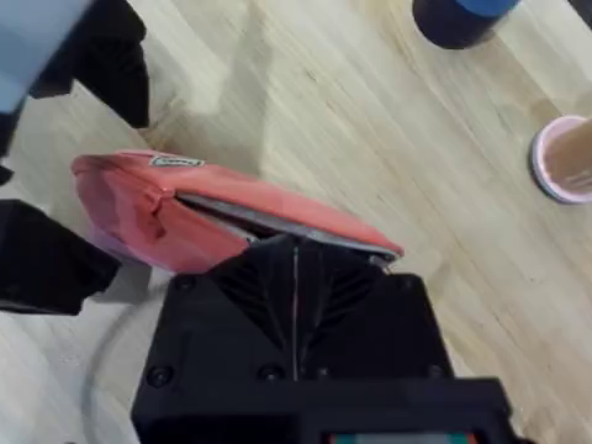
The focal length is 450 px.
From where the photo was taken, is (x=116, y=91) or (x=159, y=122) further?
(x=159, y=122)

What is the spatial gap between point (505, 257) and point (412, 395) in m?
0.340

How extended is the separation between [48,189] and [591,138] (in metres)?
0.423

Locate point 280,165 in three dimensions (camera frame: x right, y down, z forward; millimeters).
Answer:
(-13, -47, 377)

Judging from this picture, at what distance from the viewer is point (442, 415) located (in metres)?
0.097

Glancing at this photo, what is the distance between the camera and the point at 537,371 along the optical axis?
39.5 centimetres

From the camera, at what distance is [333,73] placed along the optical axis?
15.48 inches

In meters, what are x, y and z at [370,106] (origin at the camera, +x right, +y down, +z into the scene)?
(0.065, -0.102, 0.396)

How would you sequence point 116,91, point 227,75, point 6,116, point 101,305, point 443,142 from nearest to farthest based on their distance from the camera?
point 6,116 → point 116,91 → point 101,305 → point 227,75 → point 443,142

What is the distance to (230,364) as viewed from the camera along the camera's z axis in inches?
5.01

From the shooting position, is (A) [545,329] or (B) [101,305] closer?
(B) [101,305]

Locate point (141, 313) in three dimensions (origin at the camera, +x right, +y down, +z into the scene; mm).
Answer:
(-119, 71, 346)

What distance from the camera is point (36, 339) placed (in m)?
0.332

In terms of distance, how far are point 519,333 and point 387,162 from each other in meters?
0.189

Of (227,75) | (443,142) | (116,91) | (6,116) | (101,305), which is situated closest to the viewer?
(6,116)

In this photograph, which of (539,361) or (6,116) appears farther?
(539,361)

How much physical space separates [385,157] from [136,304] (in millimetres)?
238

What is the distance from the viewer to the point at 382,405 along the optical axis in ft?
0.323

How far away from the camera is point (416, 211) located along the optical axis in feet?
1.288

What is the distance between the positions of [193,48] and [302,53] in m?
0.093

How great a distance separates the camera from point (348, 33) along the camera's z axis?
1.310 feet

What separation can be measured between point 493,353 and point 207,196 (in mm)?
285

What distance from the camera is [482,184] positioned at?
0.406 meters
